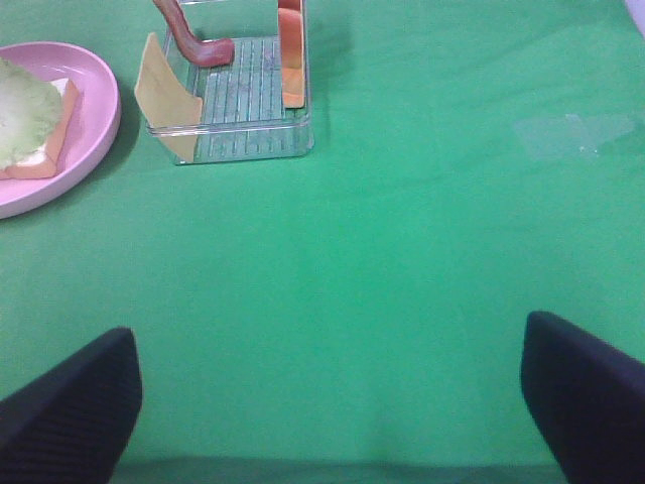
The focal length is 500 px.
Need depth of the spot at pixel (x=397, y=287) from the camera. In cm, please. Estimated at 36.0 centimeters.
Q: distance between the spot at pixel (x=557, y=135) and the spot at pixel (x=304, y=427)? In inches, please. ~12.3 inches
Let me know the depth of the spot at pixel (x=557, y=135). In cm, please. Around 42.9 centimeters.
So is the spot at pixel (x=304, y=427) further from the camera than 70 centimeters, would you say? No
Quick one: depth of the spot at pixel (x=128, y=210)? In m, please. 0.414 meters or so.
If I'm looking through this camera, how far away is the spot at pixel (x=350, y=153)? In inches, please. That's 17.1 inches.
